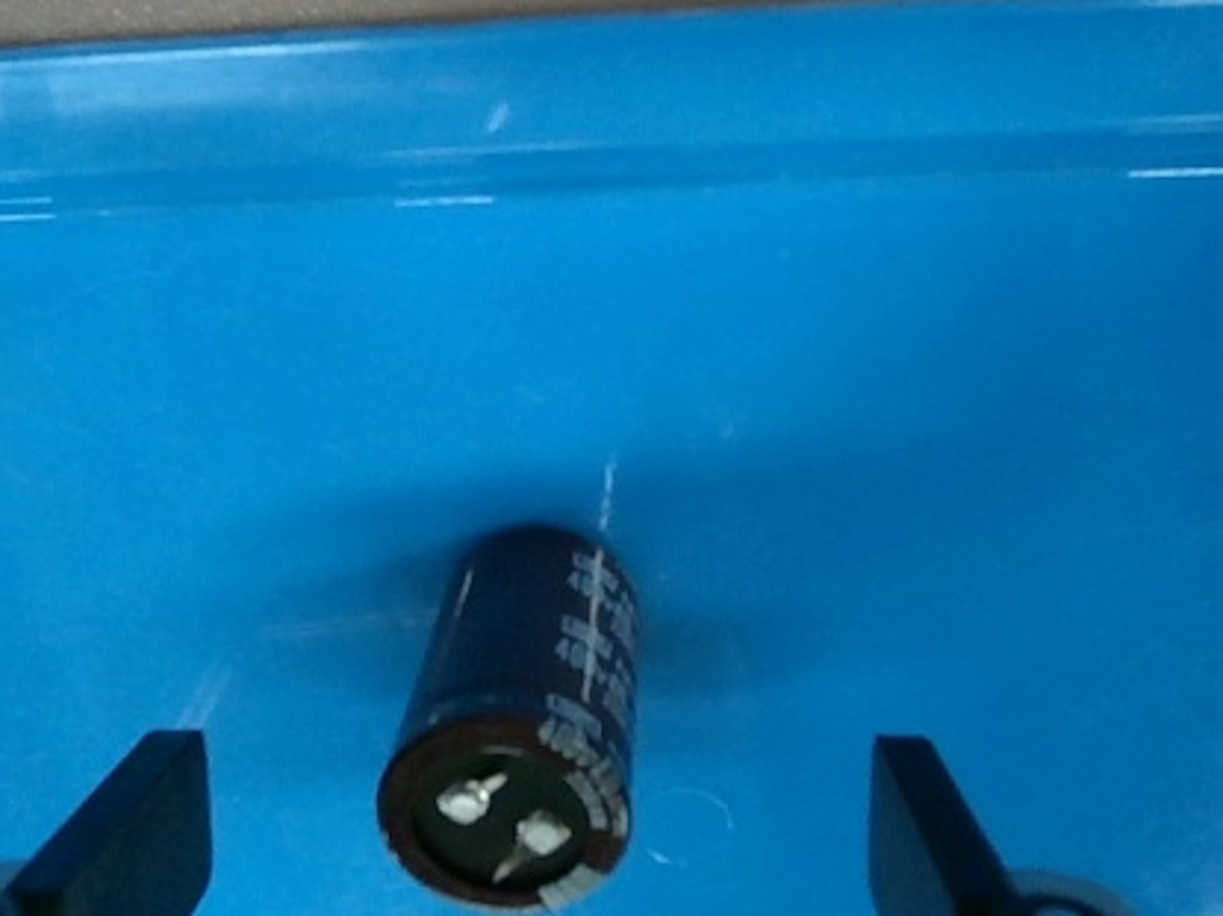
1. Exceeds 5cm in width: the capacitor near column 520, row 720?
No
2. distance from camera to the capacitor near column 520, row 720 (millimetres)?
124mm.
